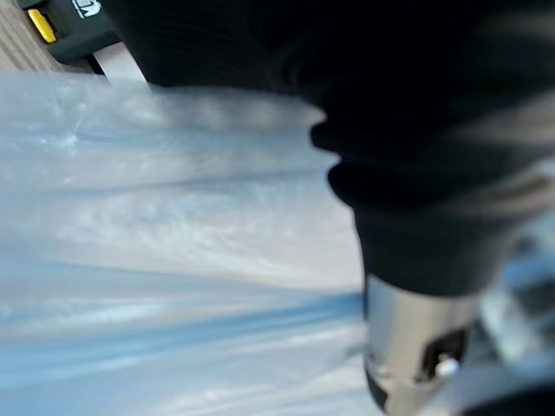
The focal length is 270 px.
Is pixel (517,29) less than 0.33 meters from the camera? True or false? true
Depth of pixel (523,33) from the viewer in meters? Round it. It's about 0.16 meters away.
